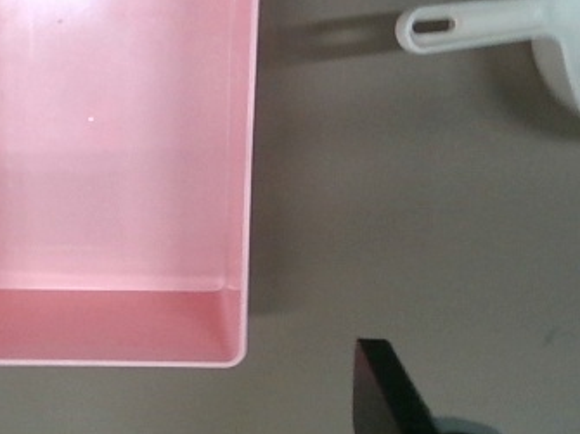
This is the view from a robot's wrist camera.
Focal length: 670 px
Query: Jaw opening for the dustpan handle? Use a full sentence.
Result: The width across the dustpan handle works out to 1.2 inches.
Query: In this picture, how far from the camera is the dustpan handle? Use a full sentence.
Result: The camera is separated from the dustpan handle by 18.1 inches.
